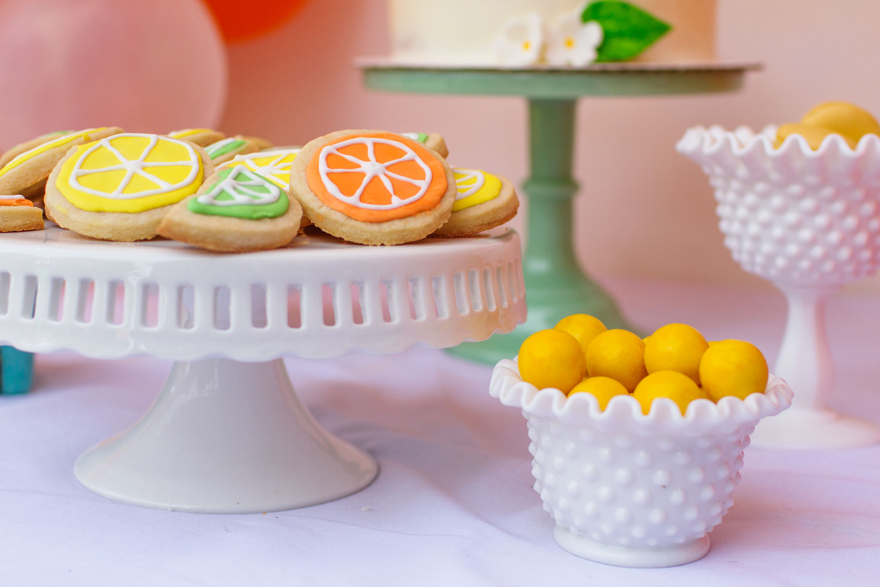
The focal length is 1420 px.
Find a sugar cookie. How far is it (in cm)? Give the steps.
Location: (123, 184)
Opposite edges: (46, 207), (209, 159)
Size in the image = √((209 - 46)² + (207 - 159)²) = 170 px
Actual size ≈ 6.5 cm
Depth = focal length × actual size / size in the image = 1420 × 6.5 / 170 = 54.3 cm
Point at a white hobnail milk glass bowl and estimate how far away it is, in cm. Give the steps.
Location: (634, 467)
Opposite edges: (534, 457), (737, 478)
Size in the image = √((737 - 534)² + (478 - 457)²) = 204 px
Actual size ≈ 7.7 cm
Depth = focal length × actual size / size in the image = 1420 × 7.7 / 204 = 53.6 cm
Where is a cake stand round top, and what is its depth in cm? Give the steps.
Location: (554, 78)
Opposite edges: (363, 75), (758, 68)
Size in the image = √((758 - 363)² + (75 - 68)²) = 395 px
Actual size ≈ 22.8 cm
Depth = focal length × actual size / size in the image = 1420 × 22.8 / 395 = 82.0 cm
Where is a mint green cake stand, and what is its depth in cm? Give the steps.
Location: (552, 167)
Opposite edges: (509, 357), (566, 69)
Size in the image = √((566 - 509)² + (357 - 69)²) = 294 px
Actual size ≈ 18.8 cm
Depth = focal length × actual size / size in the image = 1420 × 18.8 / 294 = 90.8 cm
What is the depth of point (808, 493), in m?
0.64
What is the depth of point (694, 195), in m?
1.15
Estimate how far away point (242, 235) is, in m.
0.51
